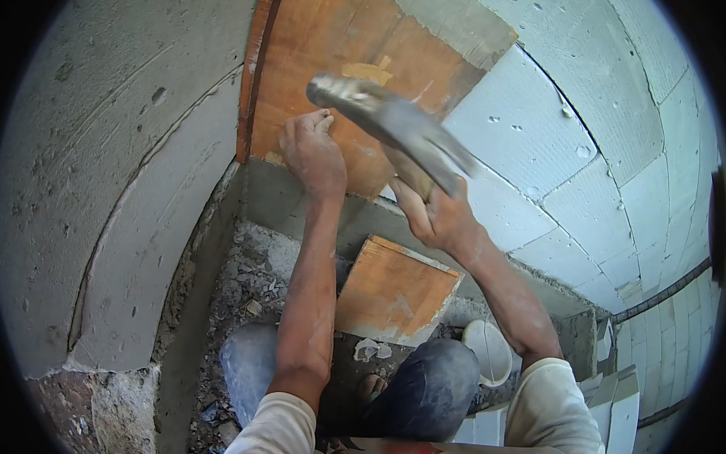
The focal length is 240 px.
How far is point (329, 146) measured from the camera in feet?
1.049

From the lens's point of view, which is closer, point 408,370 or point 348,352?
point 408,370

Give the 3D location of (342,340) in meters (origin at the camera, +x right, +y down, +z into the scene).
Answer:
(-0.060, 0.341, 0.668)

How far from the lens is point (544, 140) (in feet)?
1.009

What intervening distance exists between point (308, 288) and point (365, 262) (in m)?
0.349

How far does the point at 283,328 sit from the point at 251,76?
1.147 ft

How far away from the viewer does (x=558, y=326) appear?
1.136 meters

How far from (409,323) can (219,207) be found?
63.1 cm

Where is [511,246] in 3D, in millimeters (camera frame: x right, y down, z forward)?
(425, 55, 595)

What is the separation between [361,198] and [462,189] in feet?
0.987

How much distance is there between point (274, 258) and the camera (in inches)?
26.92

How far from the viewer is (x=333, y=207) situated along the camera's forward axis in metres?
0.326

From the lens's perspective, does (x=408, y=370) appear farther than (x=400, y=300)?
No

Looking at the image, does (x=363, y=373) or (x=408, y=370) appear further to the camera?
(x=363, y=373)

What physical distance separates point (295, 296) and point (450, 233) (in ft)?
0.678

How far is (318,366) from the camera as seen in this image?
0.276 meters

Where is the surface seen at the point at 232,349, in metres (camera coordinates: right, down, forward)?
(-0.195, 0.182, 0.288)

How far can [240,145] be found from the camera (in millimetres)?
385

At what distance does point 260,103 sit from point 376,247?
1.468 ft

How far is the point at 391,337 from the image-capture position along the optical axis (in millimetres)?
716

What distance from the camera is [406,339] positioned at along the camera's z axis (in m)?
0.730
